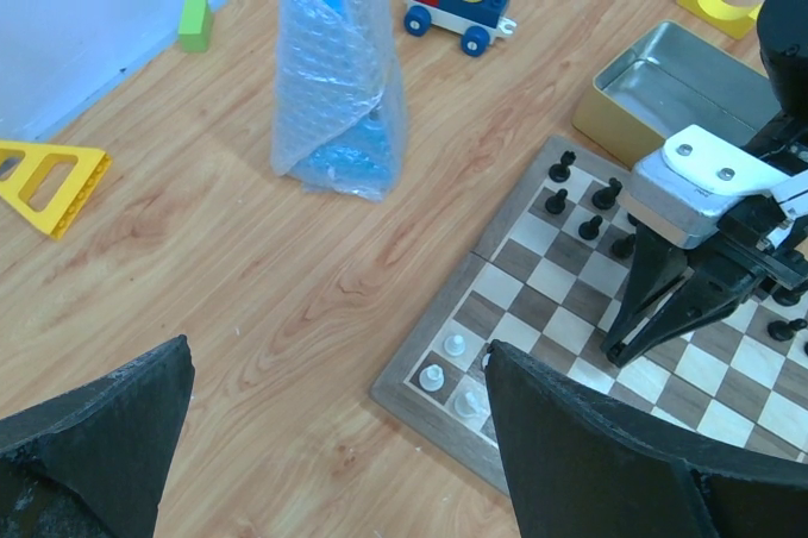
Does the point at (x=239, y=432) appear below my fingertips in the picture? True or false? True
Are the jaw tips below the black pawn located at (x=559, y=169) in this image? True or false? True
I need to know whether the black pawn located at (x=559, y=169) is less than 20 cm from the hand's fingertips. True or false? False
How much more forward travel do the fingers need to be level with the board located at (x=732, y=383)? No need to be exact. 10 cm
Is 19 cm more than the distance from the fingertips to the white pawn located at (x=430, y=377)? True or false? False
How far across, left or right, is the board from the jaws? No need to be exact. Right by 28 cm
